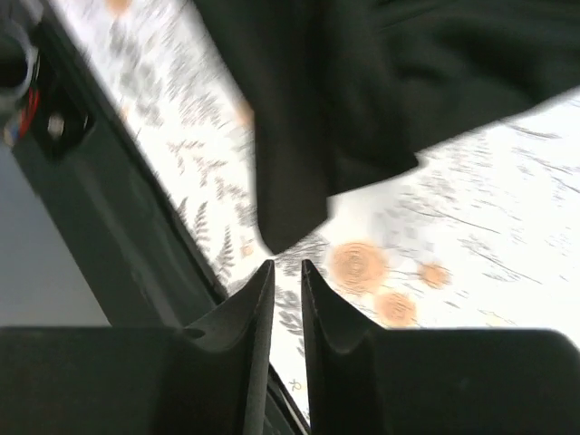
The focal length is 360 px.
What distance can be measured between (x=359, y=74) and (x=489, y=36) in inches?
3.25

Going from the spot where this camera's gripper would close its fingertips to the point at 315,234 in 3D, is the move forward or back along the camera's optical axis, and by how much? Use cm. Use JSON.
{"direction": "forward", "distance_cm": 12.7}

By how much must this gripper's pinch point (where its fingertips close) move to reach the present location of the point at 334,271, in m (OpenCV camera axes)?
(0.036, 0.019, 0.125)

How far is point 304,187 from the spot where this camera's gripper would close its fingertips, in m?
0.127

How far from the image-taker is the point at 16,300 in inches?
15.91

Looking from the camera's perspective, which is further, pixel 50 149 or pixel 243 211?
pixel 50 149

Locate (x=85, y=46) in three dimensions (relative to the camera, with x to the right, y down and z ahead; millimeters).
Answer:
(-195, -167, 335)

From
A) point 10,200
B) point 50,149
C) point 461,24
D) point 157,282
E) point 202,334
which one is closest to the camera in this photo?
point 202,334

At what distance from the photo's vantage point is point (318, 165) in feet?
0.861

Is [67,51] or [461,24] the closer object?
[461,24]

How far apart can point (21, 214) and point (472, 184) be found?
44.5cm

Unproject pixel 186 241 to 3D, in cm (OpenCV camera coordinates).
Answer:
(-9.3, 1.8, 31.8)

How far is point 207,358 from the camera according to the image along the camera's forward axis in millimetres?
43

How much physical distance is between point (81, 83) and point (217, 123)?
0.158 m

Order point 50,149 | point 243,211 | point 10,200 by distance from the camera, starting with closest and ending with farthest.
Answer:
point 243,211
point 50,149
point 10,200

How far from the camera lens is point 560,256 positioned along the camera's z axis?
0.223m

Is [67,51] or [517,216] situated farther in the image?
[67,51]

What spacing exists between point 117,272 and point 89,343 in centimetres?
35.1

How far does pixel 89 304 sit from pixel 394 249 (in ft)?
1.018

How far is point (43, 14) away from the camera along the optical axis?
34.9 centimetres

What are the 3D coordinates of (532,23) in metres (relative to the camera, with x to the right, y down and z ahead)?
(0.146, -0.120, 0.213)

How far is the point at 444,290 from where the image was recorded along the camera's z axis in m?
0.249

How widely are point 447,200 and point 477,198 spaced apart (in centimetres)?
1.9

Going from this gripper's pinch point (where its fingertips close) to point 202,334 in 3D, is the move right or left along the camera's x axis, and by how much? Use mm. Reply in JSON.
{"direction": "left", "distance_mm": 17}

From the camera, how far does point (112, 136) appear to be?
1.099 ft

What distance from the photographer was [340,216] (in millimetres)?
268

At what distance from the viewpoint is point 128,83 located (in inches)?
12.70
